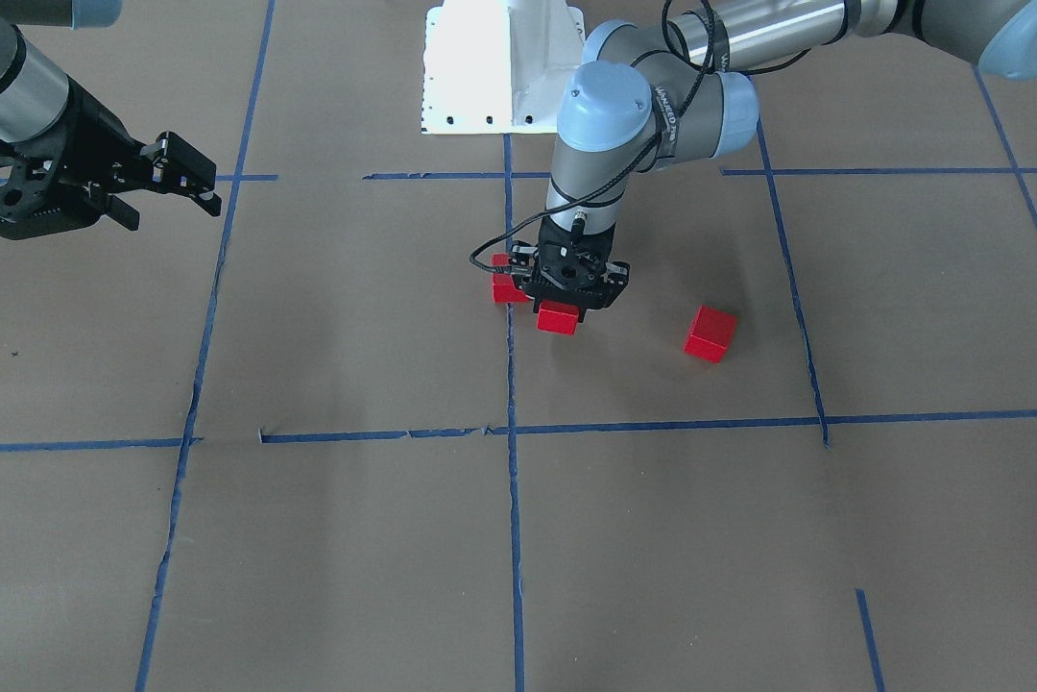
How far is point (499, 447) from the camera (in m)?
0.821
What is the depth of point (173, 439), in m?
0.813
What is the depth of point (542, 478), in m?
0.812
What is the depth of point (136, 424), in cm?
81.7
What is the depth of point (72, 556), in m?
0.755
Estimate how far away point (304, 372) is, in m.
0.853
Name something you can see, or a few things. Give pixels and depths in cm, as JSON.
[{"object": "centre vertical blue tape", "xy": [517, 555], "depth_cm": 77.6}, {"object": "wrinkled vertical blue tape", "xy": [775, 207], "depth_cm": 99.7}, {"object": "torn horizontal blue tape", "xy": [334, 436], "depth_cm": 82.0}, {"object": "short horizontal blue tape", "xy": [126, 442], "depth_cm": 80.9}]
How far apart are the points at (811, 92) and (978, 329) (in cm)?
46.0
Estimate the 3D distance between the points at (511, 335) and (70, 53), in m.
0.869
